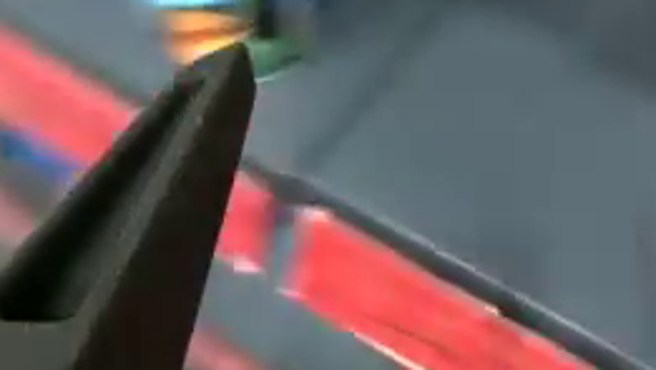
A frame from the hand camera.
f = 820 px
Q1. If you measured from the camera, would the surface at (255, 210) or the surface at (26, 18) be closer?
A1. surface at (255, 210)

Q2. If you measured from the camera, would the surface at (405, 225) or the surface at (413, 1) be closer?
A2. surface at (405, 225)

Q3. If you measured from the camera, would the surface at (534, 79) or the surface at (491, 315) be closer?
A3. surface at (491, 315)

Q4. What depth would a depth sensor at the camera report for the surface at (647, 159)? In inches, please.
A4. 12.6

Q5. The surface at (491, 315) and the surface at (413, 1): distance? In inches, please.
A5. 6.0

